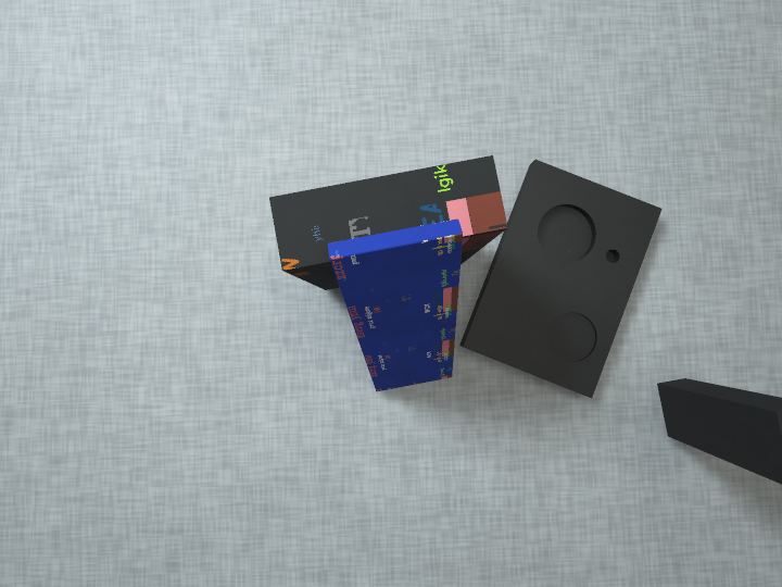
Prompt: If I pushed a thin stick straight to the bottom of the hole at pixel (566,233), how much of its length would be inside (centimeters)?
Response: 0.9

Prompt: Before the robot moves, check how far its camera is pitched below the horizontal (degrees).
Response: 87

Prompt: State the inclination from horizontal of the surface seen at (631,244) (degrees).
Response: 0

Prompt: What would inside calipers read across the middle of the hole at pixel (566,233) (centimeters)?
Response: 5.0

